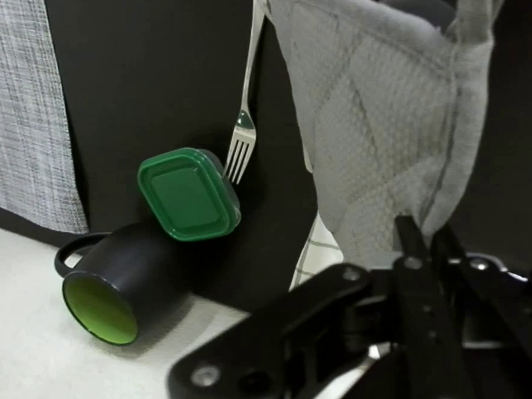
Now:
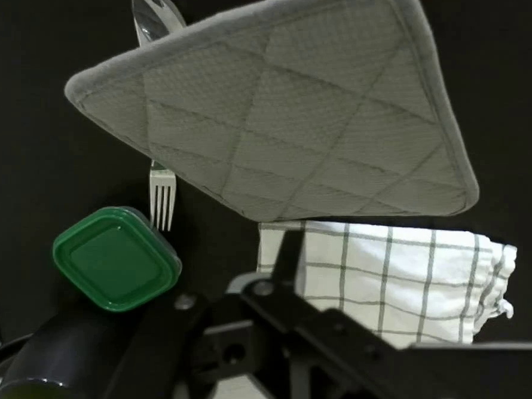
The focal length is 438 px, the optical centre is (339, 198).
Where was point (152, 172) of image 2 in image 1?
[237, 127]
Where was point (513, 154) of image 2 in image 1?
out of view
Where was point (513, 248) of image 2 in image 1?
out of view
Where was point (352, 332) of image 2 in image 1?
on the gripper
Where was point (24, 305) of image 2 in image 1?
[111, 206]
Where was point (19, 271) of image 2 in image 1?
[113, 176]
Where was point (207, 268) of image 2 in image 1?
[263, 226]
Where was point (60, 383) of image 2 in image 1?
[114, 286]
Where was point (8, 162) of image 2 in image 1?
[123, 82]
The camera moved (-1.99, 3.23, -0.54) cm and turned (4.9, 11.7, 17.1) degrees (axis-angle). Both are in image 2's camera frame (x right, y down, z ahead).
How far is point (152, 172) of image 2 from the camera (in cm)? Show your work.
Match in image 1: (237, 127)
Lens distortion: small
Corrected for the turn = (237, 127) rotated by (-4.9, -11.7, -17.1) degrees = (127, 210)
Disparity in y = 210 − 172 = 38 px
Pixels from centre = 210 − 198 = 12 px
Depth = (focal length × move down − pixels from centre × move ahead) / disparity = (438 × 3.23 − 12 × (-0.54)) / 38 = (1414.74 − (-6.48)) / 38 = 1421.22 / 38 = 37.4 cm
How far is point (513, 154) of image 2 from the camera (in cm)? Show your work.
Match in image 1: out of view, so can't triangulate
Depth by eye ≈ 37.9 cm
